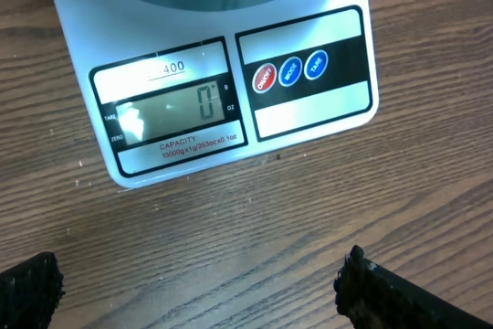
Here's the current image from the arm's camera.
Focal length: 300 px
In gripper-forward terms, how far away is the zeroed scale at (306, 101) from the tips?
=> 8.5 centimetres or so.
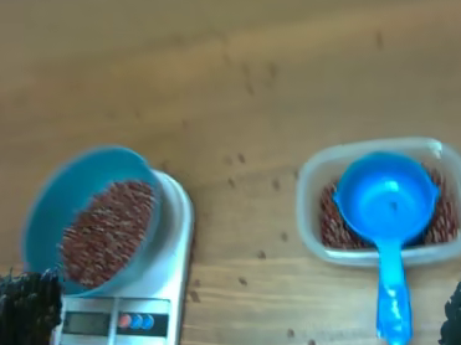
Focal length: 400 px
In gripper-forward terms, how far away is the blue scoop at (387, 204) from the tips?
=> 28.0 centimetres or so.
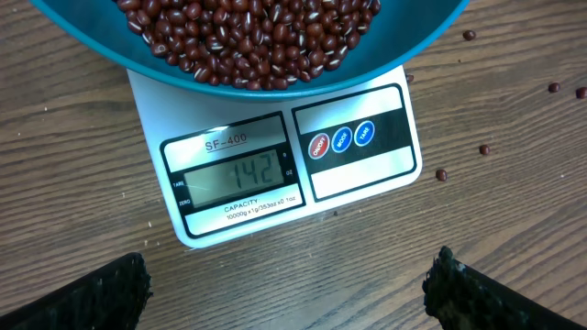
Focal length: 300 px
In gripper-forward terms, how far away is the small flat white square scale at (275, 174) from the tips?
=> 7.9 centimetres or so.
